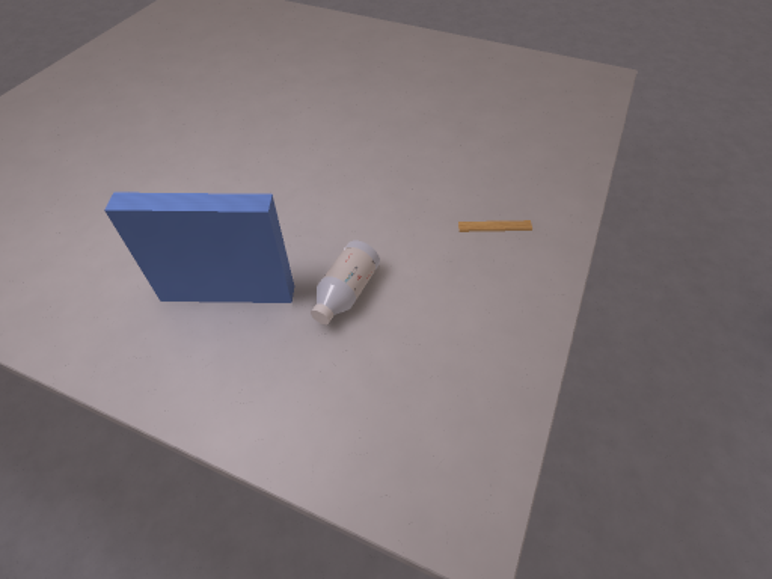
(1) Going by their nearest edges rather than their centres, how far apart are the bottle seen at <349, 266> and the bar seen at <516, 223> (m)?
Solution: 0.161
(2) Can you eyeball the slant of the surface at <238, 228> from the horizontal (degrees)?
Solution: 90
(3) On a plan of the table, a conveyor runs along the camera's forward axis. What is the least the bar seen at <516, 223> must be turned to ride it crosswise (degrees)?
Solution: 1
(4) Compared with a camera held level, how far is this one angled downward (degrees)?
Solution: 52
